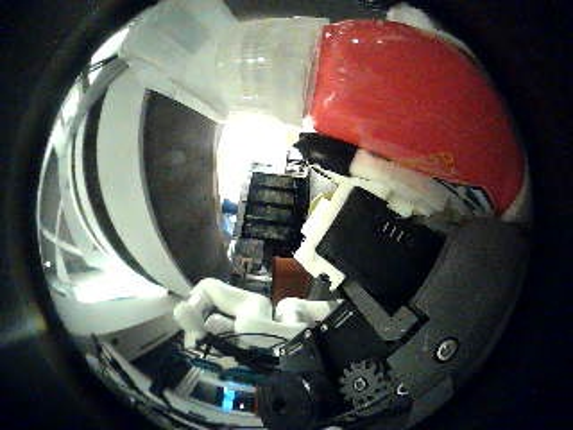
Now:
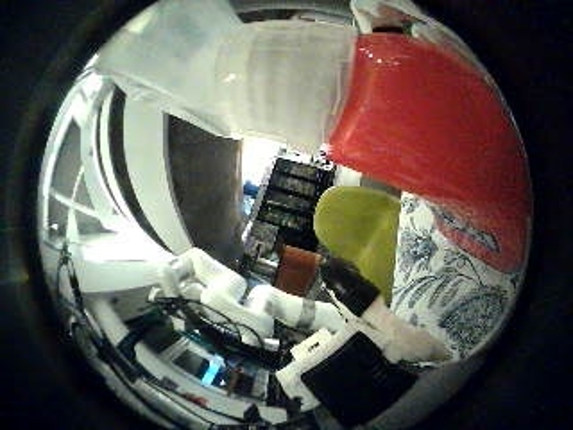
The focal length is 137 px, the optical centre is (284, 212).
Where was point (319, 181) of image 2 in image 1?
[296, 190]
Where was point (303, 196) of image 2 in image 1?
[282, 206]
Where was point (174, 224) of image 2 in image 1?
[159, 254]
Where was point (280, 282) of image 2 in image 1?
[277, 294]
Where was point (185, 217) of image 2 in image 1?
[169, 245]
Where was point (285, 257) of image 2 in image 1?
[277, 268]
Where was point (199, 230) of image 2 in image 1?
[185, 256]
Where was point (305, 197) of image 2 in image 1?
[284, 207]
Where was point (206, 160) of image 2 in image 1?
[184, 183]
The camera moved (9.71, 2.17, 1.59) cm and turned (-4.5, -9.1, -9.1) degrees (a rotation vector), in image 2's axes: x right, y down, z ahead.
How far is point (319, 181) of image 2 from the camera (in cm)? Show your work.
Match in image 1: (296, 190)
Lens distortion: small
Corrected for the turn = (296, 190) rotated by (4.5, 9.1, 9.1) degrees = (323, 182)
Parallax in x = 323 - 319 = 4 px, too small to triangulate
Estimated depth: about 388.1 cm
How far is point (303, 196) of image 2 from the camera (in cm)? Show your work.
Match in image 1: (282, 206)
Lens distortion: small
Corrected for the turn = (282, 206) rotated by (4.5, 9.1, 9.1) degrees = (306, 197)
Parallax in x = 306 - 303 = 3 px, too small to triangulate
Estimated depth: about 389.8 cm
